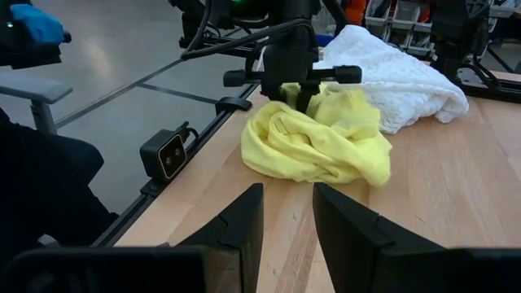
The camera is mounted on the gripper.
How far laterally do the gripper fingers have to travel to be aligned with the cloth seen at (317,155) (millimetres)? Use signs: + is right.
56
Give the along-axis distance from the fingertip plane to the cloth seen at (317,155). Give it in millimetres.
193
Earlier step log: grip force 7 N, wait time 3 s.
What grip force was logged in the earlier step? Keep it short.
7 N
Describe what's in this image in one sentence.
A black robot gripper is at a crumpled yellow cloth on a wooden table, with a white cloth behind it and the camera's own dark gripper fingers in the foreground.
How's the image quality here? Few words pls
Well lit, a little soft
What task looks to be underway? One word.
Folding
